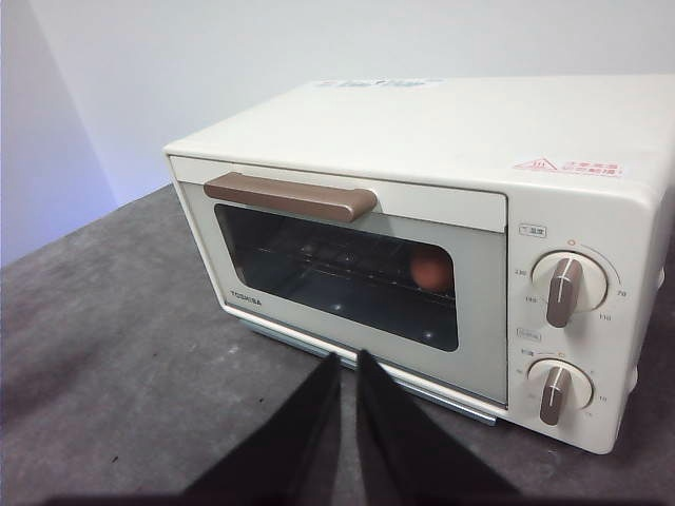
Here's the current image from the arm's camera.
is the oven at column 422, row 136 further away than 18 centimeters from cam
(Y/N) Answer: Y
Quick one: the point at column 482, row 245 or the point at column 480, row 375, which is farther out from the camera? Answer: the point at column 480, row 375
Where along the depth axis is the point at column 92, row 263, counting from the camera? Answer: 69.9 centimeters
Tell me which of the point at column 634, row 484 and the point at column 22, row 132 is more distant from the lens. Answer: the point at column 22, row 132
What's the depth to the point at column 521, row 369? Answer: 29.6 centimeters
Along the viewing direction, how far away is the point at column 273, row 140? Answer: 36.6 centimeters
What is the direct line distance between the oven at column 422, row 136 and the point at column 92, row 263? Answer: 57.7 centimeters
